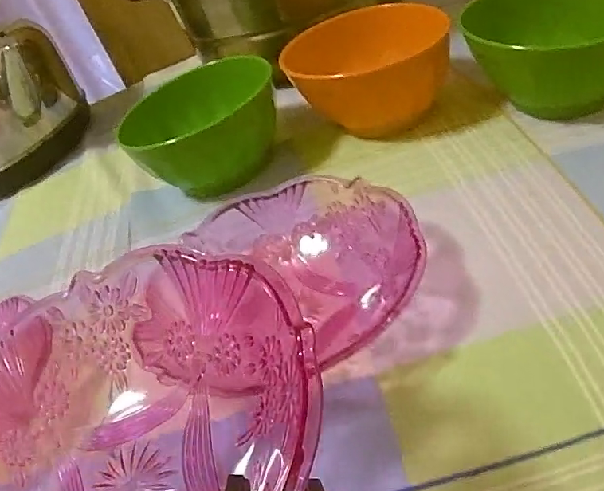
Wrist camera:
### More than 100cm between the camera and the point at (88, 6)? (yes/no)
No

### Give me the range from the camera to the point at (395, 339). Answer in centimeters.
32.9cm

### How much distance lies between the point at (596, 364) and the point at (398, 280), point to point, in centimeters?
11.3cm

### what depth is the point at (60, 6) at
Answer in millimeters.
1496mm

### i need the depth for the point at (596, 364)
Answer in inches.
10.8in

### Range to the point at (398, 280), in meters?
0.312m

